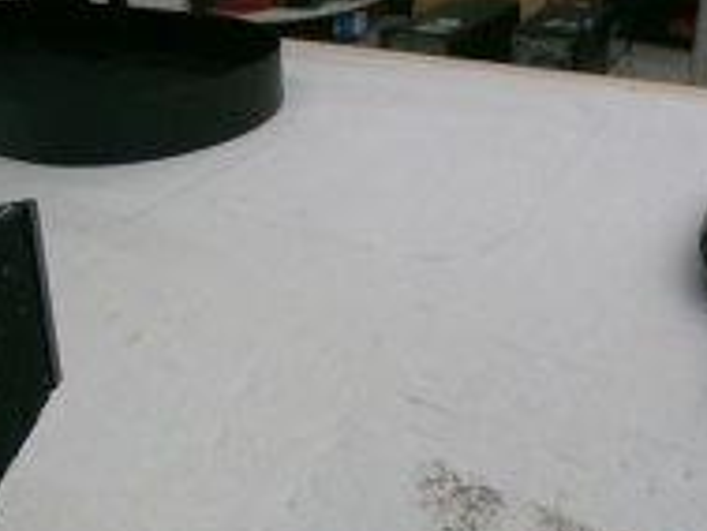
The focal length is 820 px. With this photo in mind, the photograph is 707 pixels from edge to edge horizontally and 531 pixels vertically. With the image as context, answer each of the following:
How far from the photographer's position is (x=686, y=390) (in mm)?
206

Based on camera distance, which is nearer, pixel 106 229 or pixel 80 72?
pixel 106 229

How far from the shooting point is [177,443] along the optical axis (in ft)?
0.650

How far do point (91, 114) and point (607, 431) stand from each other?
0.806 feet

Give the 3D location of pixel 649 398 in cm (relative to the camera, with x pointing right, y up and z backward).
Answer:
(7.3, -3.2, -20.4)

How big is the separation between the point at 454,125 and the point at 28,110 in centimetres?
18.9

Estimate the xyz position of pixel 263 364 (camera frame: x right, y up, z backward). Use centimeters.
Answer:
(-2.4, -2.6, -22.4)

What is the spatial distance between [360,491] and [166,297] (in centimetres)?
10.2

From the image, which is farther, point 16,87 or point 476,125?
point 16,87

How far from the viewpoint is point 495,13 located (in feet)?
6.029

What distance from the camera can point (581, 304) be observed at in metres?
0.242

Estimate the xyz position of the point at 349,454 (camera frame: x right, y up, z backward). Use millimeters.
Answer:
(-1, -43, -192)

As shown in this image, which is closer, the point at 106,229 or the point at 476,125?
the point at 106,229

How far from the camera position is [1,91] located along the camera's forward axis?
1.477ft

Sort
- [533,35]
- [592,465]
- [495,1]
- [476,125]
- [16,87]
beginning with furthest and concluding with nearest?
[495,1] → [533,35] → [16,87] → [476,125] → [592,465]

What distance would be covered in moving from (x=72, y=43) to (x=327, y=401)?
40.0 centimetres

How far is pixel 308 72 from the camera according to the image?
0.458 meters

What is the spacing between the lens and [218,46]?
18.11 inches

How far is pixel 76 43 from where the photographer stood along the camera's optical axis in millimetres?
518

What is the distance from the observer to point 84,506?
0.182 meters

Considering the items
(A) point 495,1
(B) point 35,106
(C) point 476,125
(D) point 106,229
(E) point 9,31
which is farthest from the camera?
(A) point 495,1

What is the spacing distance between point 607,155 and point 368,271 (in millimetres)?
133

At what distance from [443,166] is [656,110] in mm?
120
